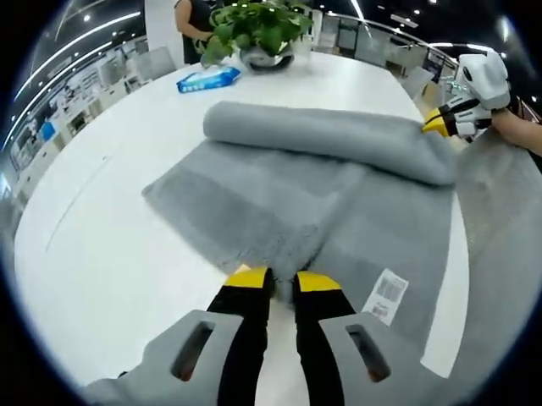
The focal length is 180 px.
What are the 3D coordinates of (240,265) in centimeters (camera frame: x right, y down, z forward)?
(-2.7, 5.0, 12.2)

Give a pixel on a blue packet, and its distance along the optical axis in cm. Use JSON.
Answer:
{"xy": [208, 79], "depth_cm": 37.3}

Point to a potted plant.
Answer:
(257, 30)

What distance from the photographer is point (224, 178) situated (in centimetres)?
17.3

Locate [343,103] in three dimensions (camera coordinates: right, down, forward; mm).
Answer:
(142, -199, 331)

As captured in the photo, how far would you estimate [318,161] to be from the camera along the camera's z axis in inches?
7.67

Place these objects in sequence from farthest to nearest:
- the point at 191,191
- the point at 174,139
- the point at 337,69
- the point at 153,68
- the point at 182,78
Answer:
1. the point at 153,68
2. the point at 337,69
3. the point at 182,78
4. the point at 174,139
5. the point at 191,191

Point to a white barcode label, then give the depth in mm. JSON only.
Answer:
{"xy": [387, 295], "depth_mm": 103}

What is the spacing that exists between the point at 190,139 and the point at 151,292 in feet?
0.683

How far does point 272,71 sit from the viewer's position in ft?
1.660

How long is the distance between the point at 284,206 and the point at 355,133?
0.114 meters

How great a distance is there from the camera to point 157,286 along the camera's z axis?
108mm

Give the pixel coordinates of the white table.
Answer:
(110,211)

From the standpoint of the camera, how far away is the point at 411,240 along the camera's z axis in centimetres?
12.8

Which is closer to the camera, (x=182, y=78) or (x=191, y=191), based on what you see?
(x=191, y=191)

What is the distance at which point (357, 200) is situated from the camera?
0.521ft

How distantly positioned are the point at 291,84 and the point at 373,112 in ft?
0.725

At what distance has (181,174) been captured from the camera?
7.03 inches

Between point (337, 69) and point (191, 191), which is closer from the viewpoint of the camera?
point (191, 191)

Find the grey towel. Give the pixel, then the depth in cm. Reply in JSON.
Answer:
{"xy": [279, 211], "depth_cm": 14.8}

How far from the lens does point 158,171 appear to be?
190 mm

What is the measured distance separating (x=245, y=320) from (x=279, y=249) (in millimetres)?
70
